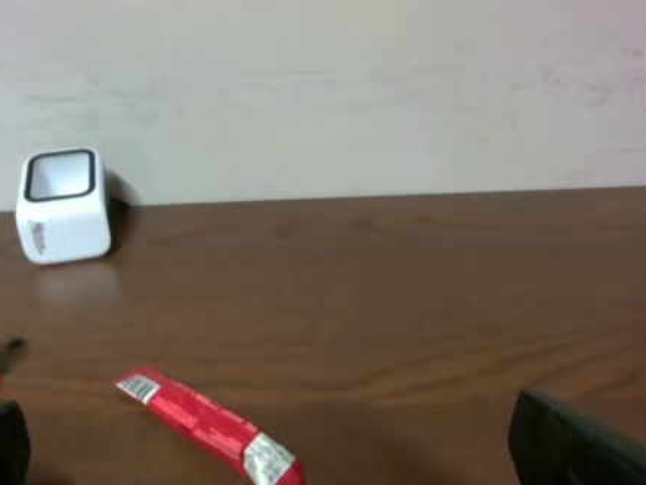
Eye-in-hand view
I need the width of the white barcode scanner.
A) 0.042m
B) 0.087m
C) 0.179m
B) 0.087m
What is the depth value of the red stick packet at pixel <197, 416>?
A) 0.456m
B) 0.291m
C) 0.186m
B) 0.291m
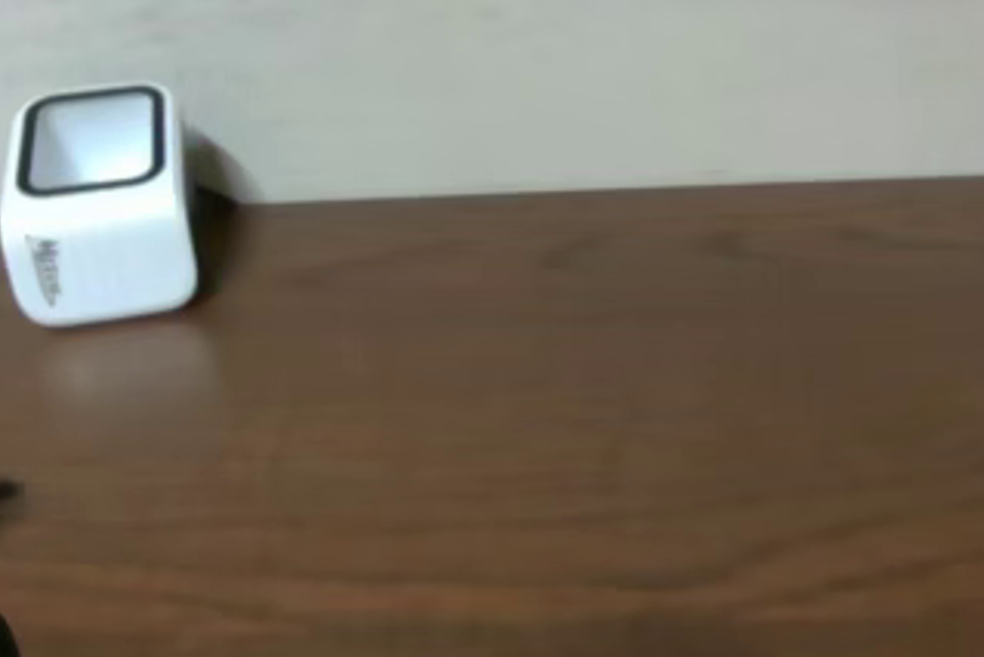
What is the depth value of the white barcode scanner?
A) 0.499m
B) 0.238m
A) 0.499m
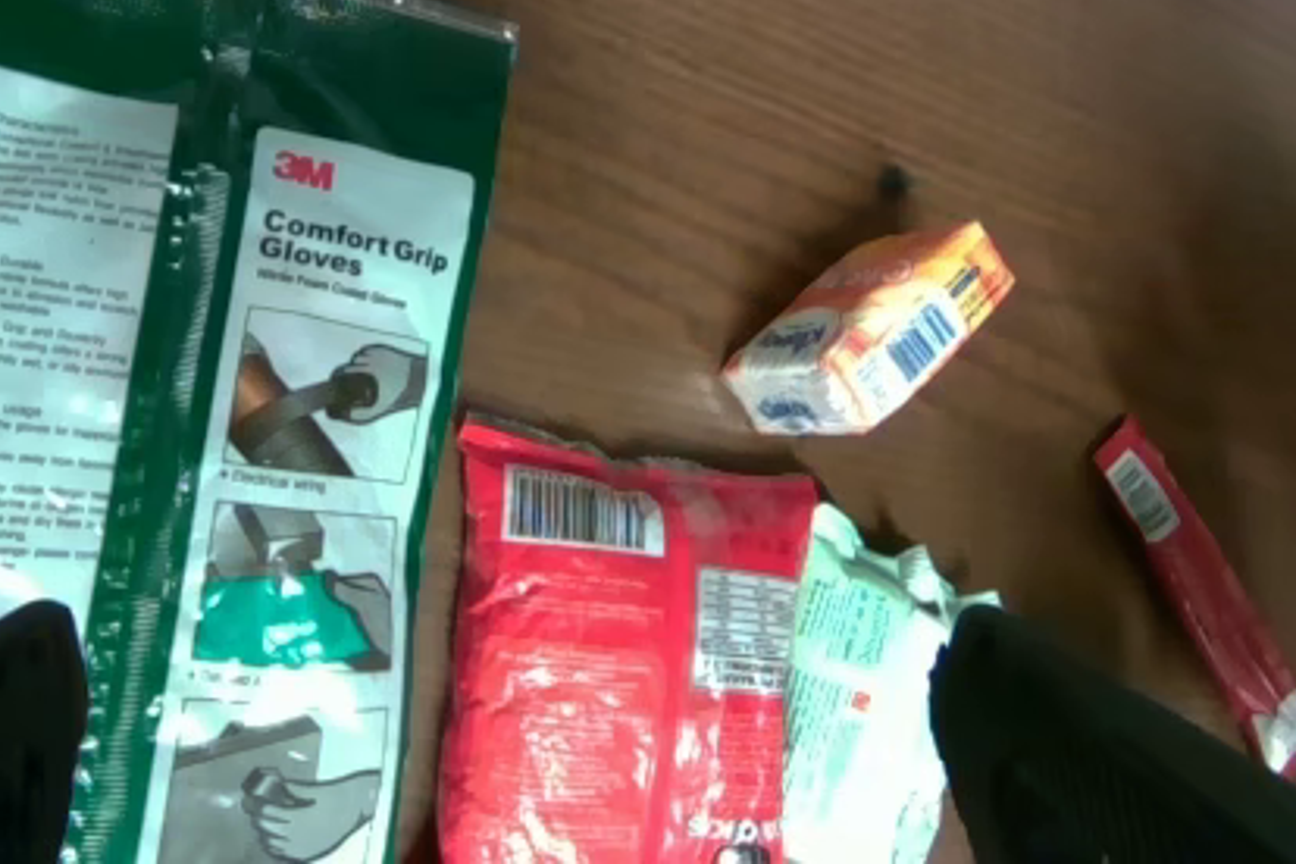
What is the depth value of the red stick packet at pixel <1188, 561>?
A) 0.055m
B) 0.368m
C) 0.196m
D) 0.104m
B) 0.368m
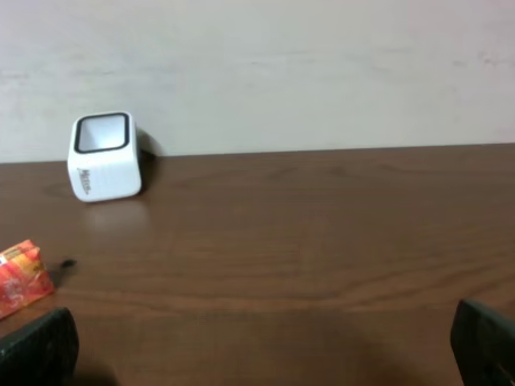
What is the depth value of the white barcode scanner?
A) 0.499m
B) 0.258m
A) 0.499m
